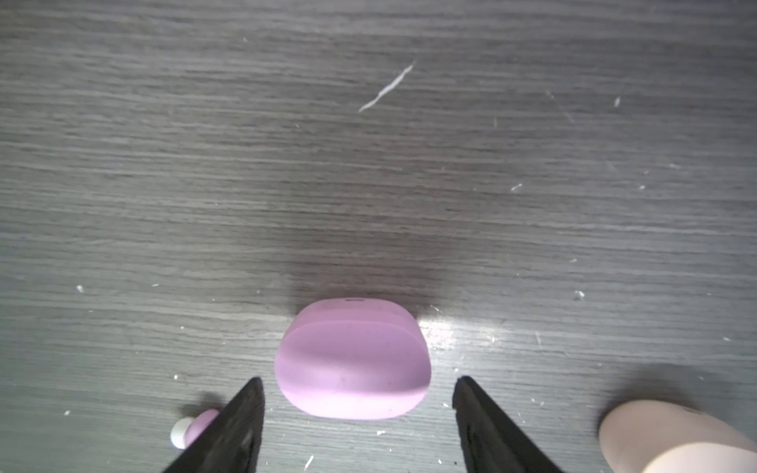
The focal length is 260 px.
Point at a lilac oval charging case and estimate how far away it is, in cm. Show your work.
Location: (366, 332)
Edges: (275, 359), (429, 359)
Size in the image = 429 − 275 = 154 px
True size ≈ 5.6 cm
Depth = focal length × true size / size in the image = 260 × 5.6 / 154 = 9.5 cm
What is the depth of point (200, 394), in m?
0.135
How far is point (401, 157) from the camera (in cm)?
10.4
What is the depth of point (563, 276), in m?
0.112
